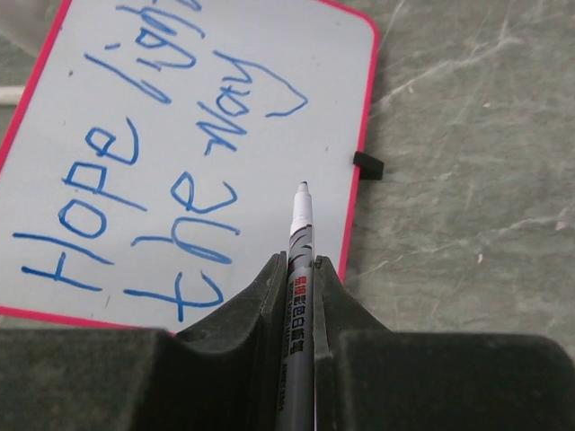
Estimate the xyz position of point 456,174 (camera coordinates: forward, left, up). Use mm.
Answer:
(364, -163, 39)

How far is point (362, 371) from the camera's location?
3.2cm

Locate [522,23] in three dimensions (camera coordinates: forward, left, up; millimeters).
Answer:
(380, -242, 198)

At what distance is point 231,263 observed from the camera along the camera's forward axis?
32.1cm

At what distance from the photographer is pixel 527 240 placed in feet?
1.08

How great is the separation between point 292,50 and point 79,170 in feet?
0.71

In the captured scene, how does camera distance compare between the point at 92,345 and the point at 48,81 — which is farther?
the point at 48,81

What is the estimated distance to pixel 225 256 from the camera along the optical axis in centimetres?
32.2

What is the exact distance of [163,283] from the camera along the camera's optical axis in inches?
12.08

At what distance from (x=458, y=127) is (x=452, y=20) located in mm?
128

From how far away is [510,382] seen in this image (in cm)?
3.0

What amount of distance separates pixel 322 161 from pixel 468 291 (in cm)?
17.6

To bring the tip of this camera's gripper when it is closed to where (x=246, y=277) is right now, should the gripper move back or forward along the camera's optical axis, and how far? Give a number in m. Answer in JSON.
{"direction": "forward", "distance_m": 0.173}

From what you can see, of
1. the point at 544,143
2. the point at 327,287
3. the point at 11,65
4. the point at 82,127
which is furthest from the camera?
the point at 11,65

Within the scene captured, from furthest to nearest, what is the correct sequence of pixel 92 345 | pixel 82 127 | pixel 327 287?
pixel 82 127 > pixel 327 287 > pixel 92 345

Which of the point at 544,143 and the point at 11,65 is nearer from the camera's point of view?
the point at 544,143

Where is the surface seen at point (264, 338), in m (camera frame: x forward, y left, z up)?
(0.086, 0.005, -0.027)

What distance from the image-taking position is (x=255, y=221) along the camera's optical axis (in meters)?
0.33

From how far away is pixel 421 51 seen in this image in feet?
1.34

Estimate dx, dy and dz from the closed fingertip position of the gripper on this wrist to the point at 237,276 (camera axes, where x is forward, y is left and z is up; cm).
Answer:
(17.1, 4.6, -3.1)

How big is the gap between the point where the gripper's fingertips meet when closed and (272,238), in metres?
0.18

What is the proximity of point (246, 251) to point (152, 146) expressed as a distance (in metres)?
0.12

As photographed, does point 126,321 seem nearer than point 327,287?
No

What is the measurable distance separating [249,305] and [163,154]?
0.26 metres

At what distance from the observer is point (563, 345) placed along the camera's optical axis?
302 millimetres

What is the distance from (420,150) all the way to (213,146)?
0.20 metres

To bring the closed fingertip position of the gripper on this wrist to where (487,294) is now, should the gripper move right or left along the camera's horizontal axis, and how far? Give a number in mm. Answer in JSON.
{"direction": "right", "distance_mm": 170}
